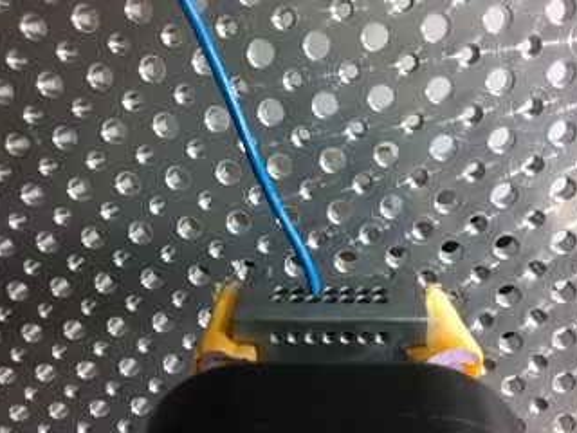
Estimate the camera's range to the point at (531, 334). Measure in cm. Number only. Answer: 20.7
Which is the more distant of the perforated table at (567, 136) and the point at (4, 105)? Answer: point at (4, 105)
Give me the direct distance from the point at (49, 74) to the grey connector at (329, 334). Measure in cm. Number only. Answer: 15.6
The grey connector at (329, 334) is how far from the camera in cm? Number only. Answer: 11.1
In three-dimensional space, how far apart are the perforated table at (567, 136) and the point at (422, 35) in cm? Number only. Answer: 6.1
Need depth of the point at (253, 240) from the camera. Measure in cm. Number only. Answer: 21.4
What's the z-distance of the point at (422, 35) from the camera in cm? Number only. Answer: 18.3
